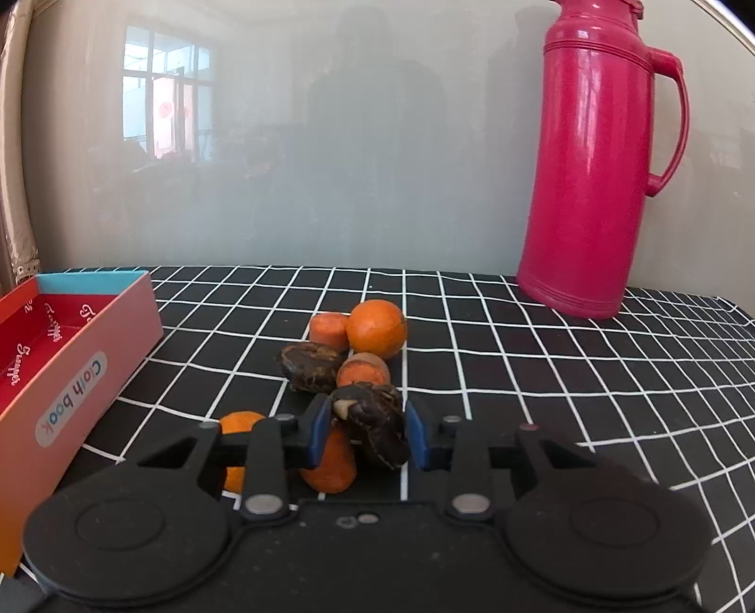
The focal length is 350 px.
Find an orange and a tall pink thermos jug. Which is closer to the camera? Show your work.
Orange: pixel (376, 326), depth ≈ 23.0 cm
Tall pink thermos jug: pixel (593, 179), depth ≈ 26.7 cm
Compare the depths: 23.0 < 26.7
Closer: orange
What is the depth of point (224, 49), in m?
0.311
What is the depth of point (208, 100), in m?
0.344
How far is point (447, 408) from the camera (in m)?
0.210
